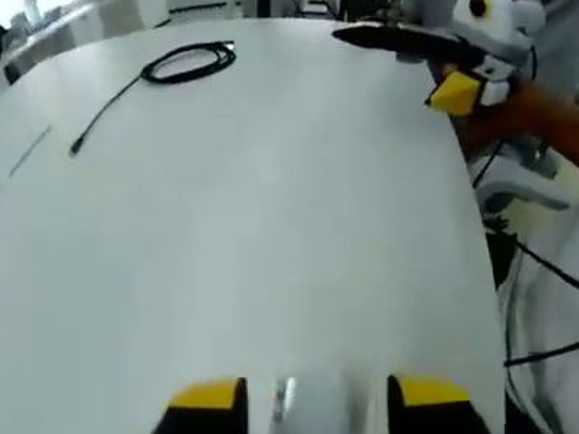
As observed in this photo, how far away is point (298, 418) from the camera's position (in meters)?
0.113

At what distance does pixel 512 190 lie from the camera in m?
0.374

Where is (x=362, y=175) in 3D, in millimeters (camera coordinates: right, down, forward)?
(62, -36, 259)

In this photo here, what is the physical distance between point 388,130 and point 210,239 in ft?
0.691

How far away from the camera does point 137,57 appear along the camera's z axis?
1.666 ft

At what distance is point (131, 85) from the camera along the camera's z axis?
41.5 cm

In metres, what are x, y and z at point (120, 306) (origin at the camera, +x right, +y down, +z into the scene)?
(-0.121, 0.061, 0.187)

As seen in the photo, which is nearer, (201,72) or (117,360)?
(117,360)

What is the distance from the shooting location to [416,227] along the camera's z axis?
222mm

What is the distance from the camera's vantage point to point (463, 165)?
0.883 feet

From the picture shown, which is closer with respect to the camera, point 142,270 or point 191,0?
point 142,270

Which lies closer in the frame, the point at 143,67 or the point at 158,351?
the point at 158,351

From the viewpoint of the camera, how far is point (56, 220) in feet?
0.792

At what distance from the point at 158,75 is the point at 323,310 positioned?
44.4 centimetres

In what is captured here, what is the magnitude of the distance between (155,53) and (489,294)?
65.1 cm

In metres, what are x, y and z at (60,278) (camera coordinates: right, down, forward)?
(-0.193, 0.047, 0.201)

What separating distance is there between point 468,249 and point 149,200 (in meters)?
0.267

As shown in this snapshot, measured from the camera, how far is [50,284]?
197mm

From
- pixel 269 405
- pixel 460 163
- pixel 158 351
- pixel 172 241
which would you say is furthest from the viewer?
pixel 460 163

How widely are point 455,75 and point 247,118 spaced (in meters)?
0.215

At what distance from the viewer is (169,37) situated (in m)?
0.578

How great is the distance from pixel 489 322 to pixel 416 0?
0.869 meters

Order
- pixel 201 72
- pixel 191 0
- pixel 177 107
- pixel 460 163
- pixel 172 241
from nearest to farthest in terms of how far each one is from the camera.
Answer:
pixel 172 241
pixel 460 163
pixel 177 107
pixel 201 72
pixel 191 0
